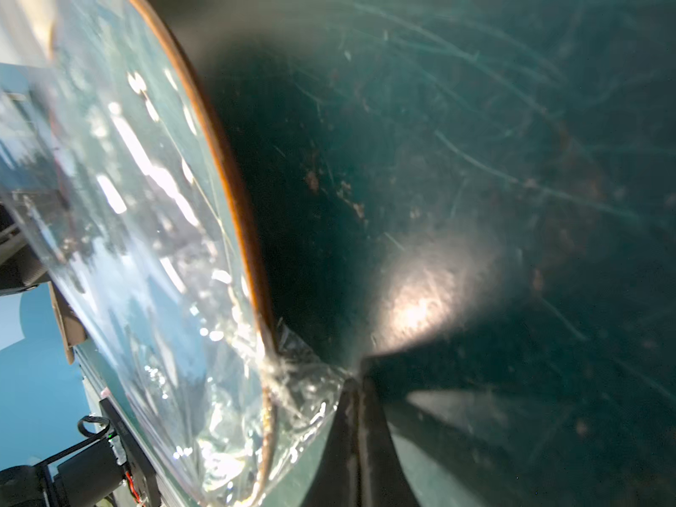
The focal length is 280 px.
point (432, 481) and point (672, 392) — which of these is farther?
point (432, 481)

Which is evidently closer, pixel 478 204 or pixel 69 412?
pixel 478 204

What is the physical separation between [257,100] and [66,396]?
81.4cm

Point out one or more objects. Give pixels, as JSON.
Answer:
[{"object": "plastic wrap", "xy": [298, 377]}]

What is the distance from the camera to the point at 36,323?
1.870 ft

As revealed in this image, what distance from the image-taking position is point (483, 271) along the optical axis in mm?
66

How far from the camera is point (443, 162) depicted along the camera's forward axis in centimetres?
6.6

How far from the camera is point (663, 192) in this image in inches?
1.75

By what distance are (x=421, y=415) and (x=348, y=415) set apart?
0.077 ft

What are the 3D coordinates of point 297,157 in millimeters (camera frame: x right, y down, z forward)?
(-13, -30, 95)

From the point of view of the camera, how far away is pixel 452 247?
0.226 ft

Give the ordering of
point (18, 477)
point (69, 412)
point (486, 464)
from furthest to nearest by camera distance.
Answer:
point (69, 412) → point (18, 477) → point (486, 464)

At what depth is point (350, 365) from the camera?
100 mm

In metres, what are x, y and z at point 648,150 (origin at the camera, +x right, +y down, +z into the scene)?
(0.052, -0.016, 0.045)

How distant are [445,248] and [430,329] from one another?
0.072 ft

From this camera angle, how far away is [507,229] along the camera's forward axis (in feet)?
0.20

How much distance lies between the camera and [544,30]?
5.0cm

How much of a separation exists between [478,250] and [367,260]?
0.03 m
